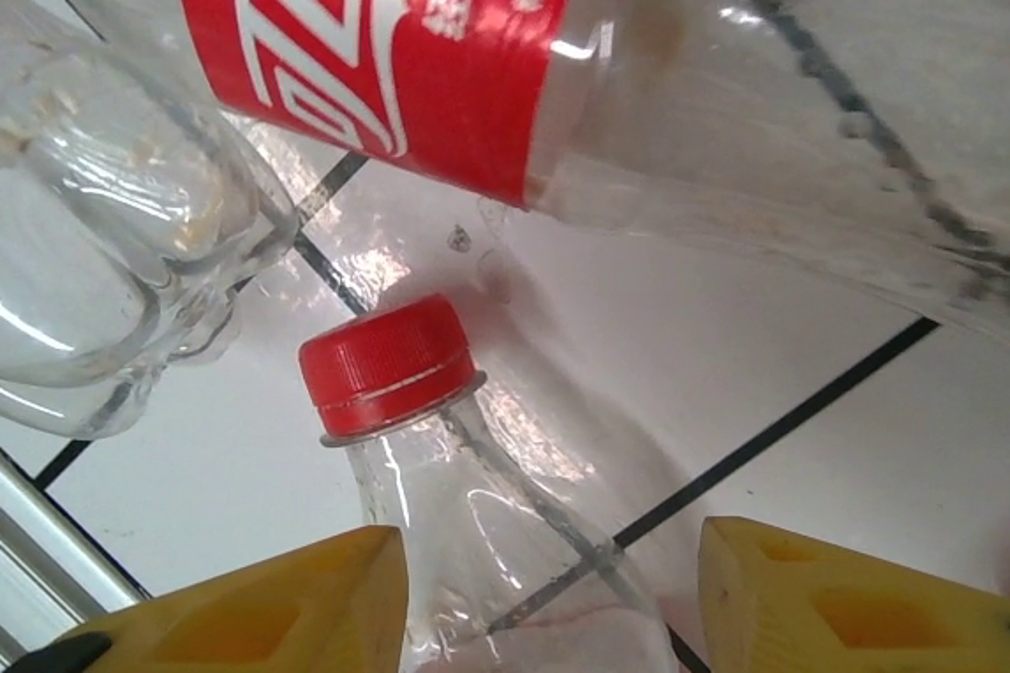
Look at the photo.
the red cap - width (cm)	2
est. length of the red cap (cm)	3
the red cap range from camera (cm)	12
